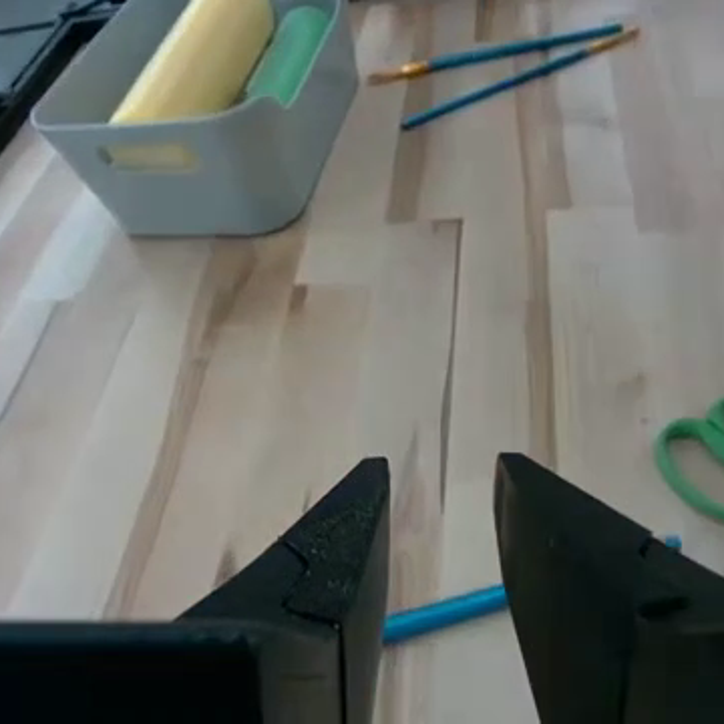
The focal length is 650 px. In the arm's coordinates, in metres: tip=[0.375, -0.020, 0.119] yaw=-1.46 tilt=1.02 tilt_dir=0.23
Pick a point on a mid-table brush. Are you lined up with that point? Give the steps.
Mid-table brush: at (437, 608)
Where the gripper would land if lowered straight down: (492, 674)
Offset right in the image ≈ -0.017 m
Offset up in the image ≈ 0.022 m
Image right, in the arm's axes = (cos(yaw), sin(yaw)) = (cos(-1.46), sin(-1.46)) = (0.111, -0.994)
Image up, in the arm's axes = (-sin(yaw), cos(yaw)) = (0.994, 0.111)
Move = offset right * image right + offset up * image up = -0.017 * (0.111, -0.994) + 0.022 * (0.994, 0.111) = (0.020, 0.019) m
Target = tip + move = (0.375, -0.020) + (0.020, 0.019) = (0.395, -0.001) m
Length of the move = sqrt(0.020^2 + 0.019^2) = 0.028 m
Lined up (within 0.02 m)? 0.028 >= 0.02, so no
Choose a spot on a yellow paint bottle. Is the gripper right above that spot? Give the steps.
Yellow paint bottle: at (200, 51)
Where the gripper would land if lowered straight down: (492, 674)
Offset right in the image ≈ -0.125 m
Offset up in the image ≈ 0.309 m
Image right, in the arm's axes = (cos(yaw), sin(yaw)) = (cos(-1.46), sin(-1.46)) = (0.111, -0.994)
Image up, in the arm's axes = (-sin(yaw), cos(yaw)) = (0.994, 0.111)
Move = offset right * image right + offset up * image up = -0.125 * (0.111, -0.994) + 0.309 * (0.994, 0.111) = (0.293, 0.159) m
Target = tip + move = (0.375, -0.020) + (0.293, 0.159) = (0.668, 0.139) m
Length of the move = sqrt(0.293^2 + 0.159^2) = 0.333 m
Lined up (within 0.02 m)? 0.333 >= 0.02, so no
